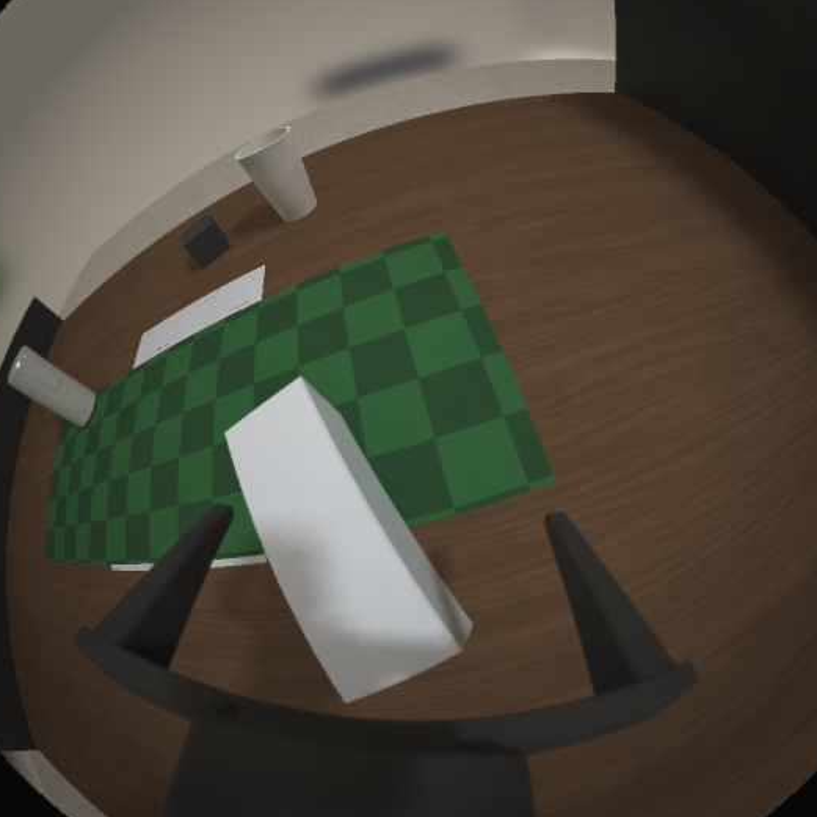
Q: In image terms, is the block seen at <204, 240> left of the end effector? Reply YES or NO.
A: YES
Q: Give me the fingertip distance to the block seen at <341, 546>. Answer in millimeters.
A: Estimated at 50 millimeters.
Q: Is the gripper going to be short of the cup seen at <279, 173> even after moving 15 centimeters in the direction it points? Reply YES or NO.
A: YES
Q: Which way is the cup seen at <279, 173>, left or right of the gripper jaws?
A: The answer is left.
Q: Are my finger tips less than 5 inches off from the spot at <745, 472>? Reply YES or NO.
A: NO
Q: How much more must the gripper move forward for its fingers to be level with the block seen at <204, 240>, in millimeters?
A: Close to 320 millimeters.
